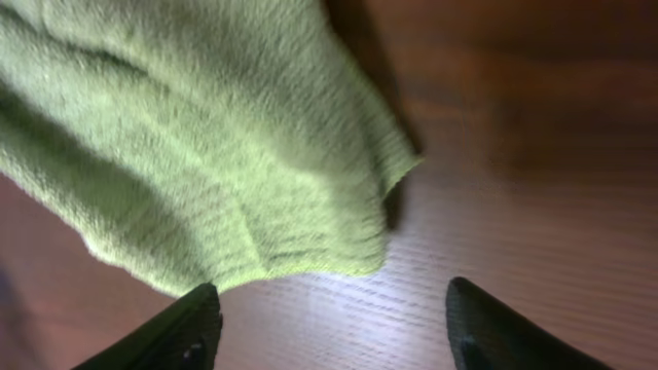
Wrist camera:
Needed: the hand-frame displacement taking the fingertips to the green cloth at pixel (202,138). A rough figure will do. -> My fingers reach the green cloth once I move 0.05 metres to the left, 0.03 metres up and 0.06 metres forward.
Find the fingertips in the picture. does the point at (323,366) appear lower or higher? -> In the picture, the point at (323,366) appears lower than the fingertips.
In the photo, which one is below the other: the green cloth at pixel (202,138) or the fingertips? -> In the photo, the fingertips are below the green cloth at pixel (202,138).
